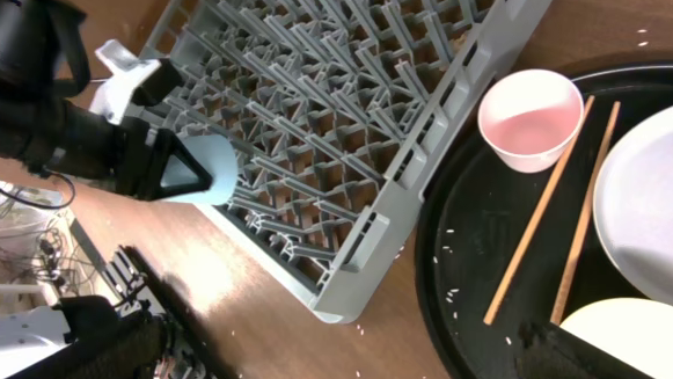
The depth of the pink cup at 532,118 is 32.9 centimetres.
Seen from the camera, of the spot at pixel 31,289 and the spot at pixel 374,182 the further one is the spot at pixel 31,289.
The estimated depth of the spot at pixel 661,217 from the camera is 31.7 centimetres.
From the viewpoint of this photo, the spot at pixel 550,130 is 31.7 centimetres away.
The pink cup at 532,118 and the spot at pixel 661,217 sit about 13.6 centimetres from each other.
Between the spot at pixel 374,182 and the spot at pixel 306,6, the distance is 27.2 centimetres.
In this photo, of the spot at pixel 477,153 and the spot at pixel 306,6, the one closer to the camera is the spot at pixel 477,153.
